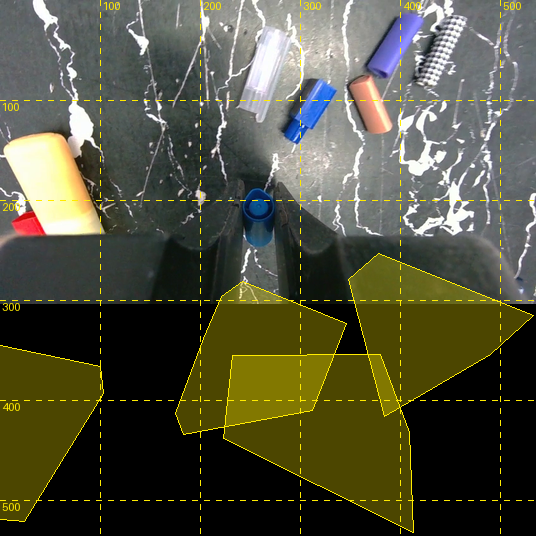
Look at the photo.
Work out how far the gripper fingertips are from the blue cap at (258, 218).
About 31 millimetres.
